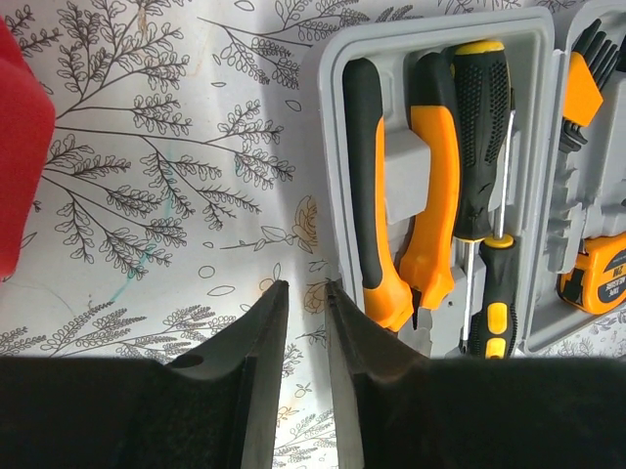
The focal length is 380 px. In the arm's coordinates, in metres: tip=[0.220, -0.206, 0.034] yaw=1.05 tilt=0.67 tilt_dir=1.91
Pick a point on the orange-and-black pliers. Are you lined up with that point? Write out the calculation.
Orange-and-black pliers: at (430, 195)
Where the gripper would land if it went straight down: (282, 264)
Offset right in the image: about 0.055 m
Offset up in the image: about 0.031 m
Image right, in the arm's axes = (cos(yaw), sin(yaw)) = (cos(1.05), sin(1.05)) = (0.498, 0.867)
Image up, in the arm's axes = (-sin(yaw), cos(yaw)) = (-0.867, 0.498)
Move = offset right * image right + offset up * image up = 0.055 * (0.498, 0.867) + 0.031 * (-0.867, 0.498) = (0.001, 0.063) m
Target = tip + move = (0.220, -0.206) + (0.001, 0.063) = (0.221, -0.143) m
Distance to move = sqrt(0.001^2 + 0.063^2) = 0.063 m
Lined up (within 0.02 m)? 0.063 >= 0.02, so no
